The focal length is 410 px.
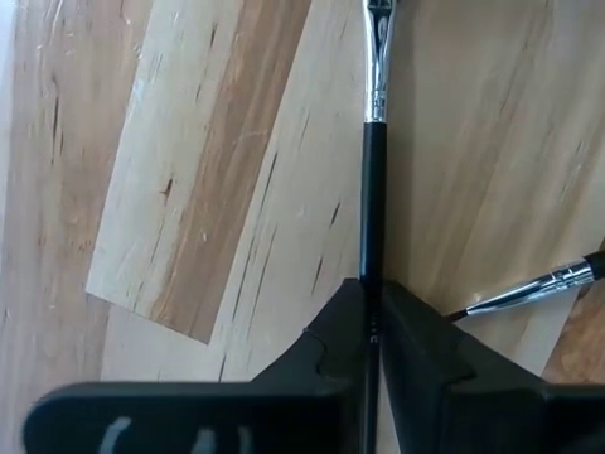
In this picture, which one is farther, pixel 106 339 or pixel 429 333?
pixel 106 339

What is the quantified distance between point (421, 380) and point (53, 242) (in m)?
0.116

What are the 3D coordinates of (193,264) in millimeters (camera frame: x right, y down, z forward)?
(-30, 10, 118)

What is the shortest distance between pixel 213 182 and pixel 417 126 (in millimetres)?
56

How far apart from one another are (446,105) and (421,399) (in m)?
0.066

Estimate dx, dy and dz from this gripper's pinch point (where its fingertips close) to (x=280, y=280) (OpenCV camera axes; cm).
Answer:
(-2.6, -0.6, 0.4)

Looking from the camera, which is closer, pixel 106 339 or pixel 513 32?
pixel 513 32

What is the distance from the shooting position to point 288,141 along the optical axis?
0.106m

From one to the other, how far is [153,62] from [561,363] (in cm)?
13.1

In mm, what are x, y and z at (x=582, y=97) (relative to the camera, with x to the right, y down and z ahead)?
(63, -29, 86)

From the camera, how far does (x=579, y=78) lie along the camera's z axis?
0.086 meters

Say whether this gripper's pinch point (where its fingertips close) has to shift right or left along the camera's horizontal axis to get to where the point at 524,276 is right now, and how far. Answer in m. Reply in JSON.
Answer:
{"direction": "right", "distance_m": 0.034}

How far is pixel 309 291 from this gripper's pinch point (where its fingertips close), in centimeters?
1.9

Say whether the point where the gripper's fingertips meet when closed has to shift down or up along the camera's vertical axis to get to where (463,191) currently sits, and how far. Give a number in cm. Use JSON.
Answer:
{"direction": "up", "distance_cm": 2.9}

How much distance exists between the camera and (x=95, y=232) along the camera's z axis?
126 mm

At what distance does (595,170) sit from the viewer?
87mm

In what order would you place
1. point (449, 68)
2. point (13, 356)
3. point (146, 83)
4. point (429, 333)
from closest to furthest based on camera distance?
1. point (429, 333)
2. point (449, 68)
3. point (146, 83)
4. point (13, 356)

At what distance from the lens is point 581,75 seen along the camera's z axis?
0.281 ft

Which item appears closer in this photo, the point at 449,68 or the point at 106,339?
the point at 449,68

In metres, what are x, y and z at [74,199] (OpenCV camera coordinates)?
(-0.067, -0.008, 0.126)

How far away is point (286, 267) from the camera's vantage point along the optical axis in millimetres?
111

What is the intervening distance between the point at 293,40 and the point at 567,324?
97 millimetres

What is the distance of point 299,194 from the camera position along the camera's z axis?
0.352 feet

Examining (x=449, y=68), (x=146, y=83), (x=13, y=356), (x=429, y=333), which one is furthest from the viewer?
(x=13, y=356)

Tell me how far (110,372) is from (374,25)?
12.5 centimetres

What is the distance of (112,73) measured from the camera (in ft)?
0.386

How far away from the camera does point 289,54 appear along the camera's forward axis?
0.103m
